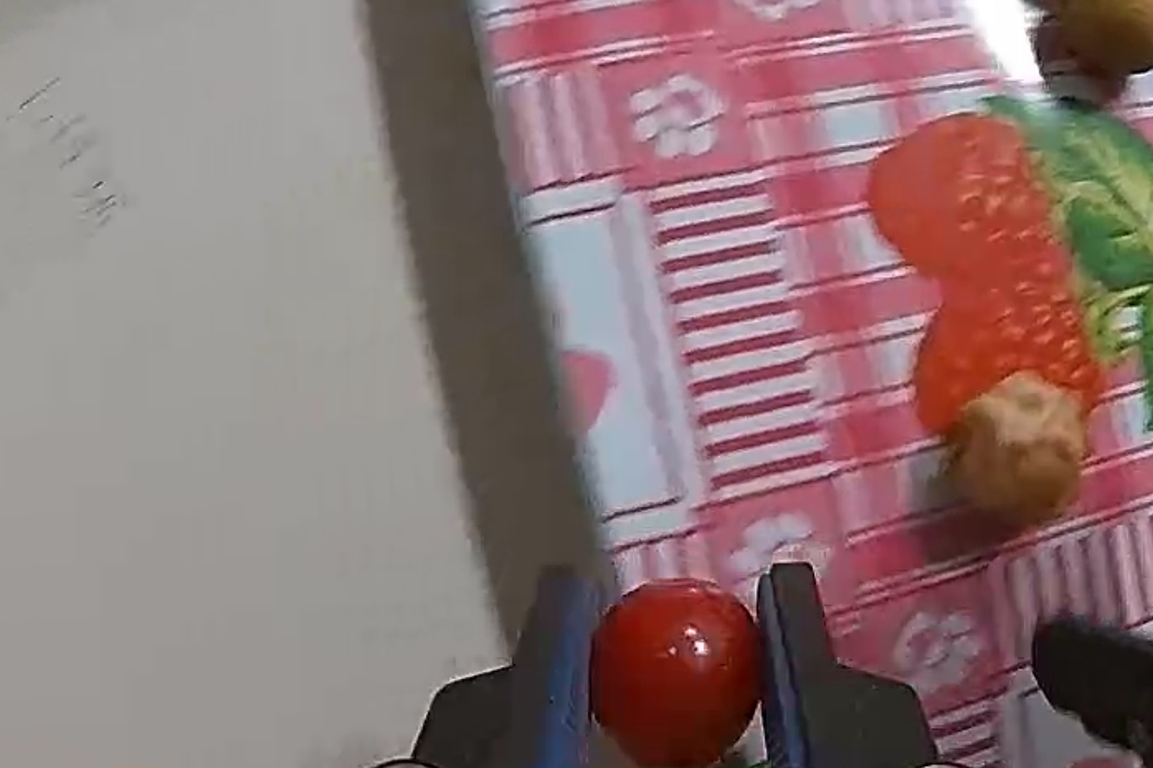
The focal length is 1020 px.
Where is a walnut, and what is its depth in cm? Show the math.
Position in the image: (1020, 448)
Opposite edges: (1000, 524), (1028, 374)
Size in the image = √((1028 - 1000)² + (524 - 374)²) = 153 px
Physical size ≈ 3.1 cm
Depth = focal length × physical size / size in the image = 1020 × 3.1 / 153 = 20.7 cm
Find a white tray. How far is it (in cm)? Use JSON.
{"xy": [9, 263], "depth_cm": 18.9}
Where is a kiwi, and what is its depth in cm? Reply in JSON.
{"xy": [1124, 18], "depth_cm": 21.2}
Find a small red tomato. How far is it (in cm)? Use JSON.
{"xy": [678, 676], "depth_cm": 11.1}
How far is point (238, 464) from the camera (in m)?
0.19
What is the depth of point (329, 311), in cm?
19.8
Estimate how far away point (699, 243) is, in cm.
21.3
